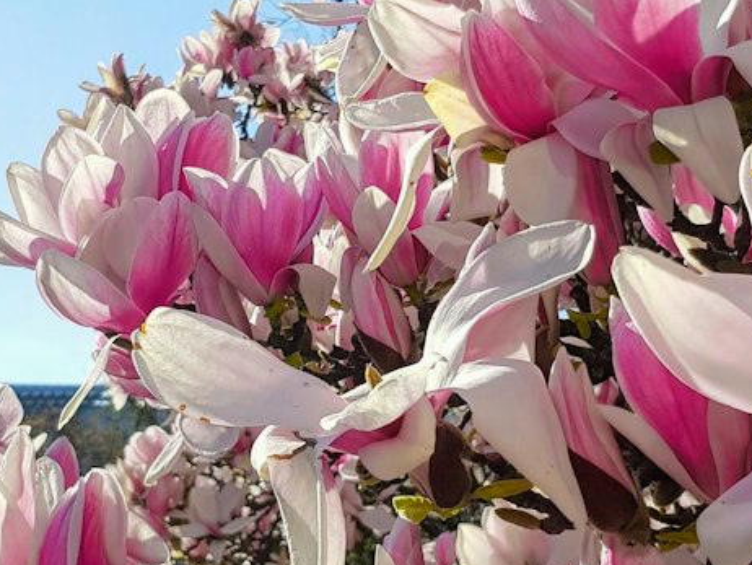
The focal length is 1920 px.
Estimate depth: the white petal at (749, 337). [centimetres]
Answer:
50.9 centimetres
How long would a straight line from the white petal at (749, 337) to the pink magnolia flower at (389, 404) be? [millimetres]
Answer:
127 millimetres
